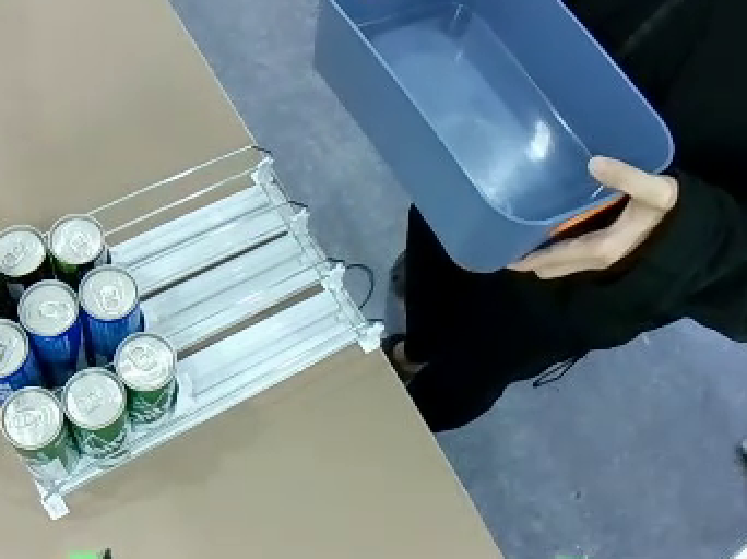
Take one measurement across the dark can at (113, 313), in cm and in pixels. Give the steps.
True span ~ 4.9 cm
Edge pixels: (85, 318), (141, 309)
Span in pixels = sqrt((141 - 85)**2 + (318 - 309)**2) = 57 px
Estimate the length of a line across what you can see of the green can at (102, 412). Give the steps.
True span ~ 5.0 cm
Edge pixels: (65, 416), (126, 410)
Span in pixels = sqrt((126 - 65)**2 + (416 - 410)**2) = 61 px
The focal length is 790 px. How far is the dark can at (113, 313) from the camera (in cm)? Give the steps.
Depth = focal length * true span / span in pixels = 790 * 4.9 / 57 = 67.9 cm
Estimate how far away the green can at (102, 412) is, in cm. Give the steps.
Depth = focal length * true span / span in pixels = 790 * 5.0 / 61 = 64.8 cm
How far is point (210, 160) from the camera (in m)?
0.878
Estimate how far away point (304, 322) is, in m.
0.821
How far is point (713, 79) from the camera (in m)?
0.580
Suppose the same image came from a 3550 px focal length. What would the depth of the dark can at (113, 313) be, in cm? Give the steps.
Depth = focal length * true span / span in pixels = 3550 * 4.9 / 57 = 305.2 cm
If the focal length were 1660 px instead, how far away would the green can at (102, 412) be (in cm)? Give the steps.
Depth = focal length * true span / span in pixels = 1660 * 5.0 / 61 = 136.1 cm
